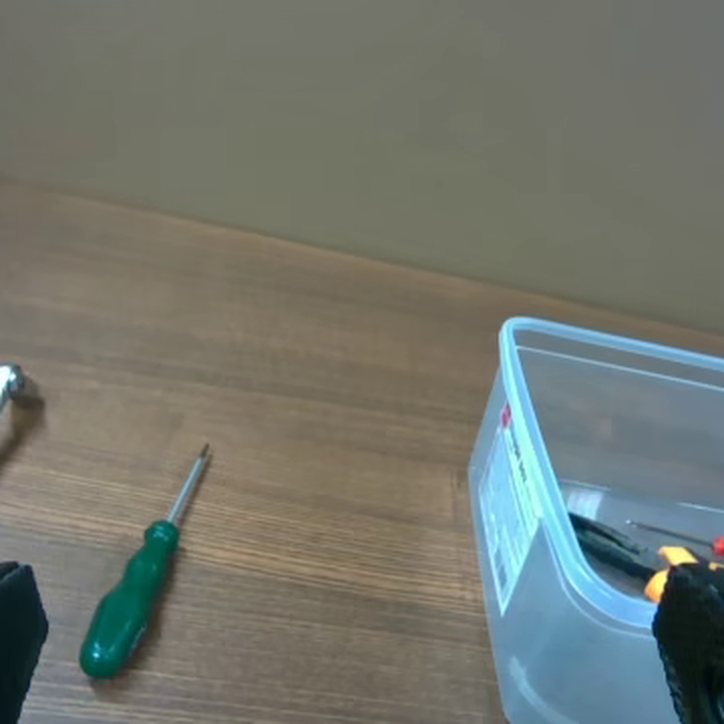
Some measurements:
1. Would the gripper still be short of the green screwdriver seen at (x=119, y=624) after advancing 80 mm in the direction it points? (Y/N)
Y
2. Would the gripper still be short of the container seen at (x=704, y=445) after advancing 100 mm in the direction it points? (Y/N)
Y
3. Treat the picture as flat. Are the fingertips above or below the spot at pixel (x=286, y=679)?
In the picture, the fingertips are above the spot at pixel (x=286, y=679).
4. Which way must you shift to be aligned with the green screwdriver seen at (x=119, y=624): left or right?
The answer is left.
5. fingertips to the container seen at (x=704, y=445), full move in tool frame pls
The gripper should go 20.1 cm right, 13.4 cm down and 24.5 cm forward.
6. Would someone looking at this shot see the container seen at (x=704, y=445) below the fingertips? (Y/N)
N.
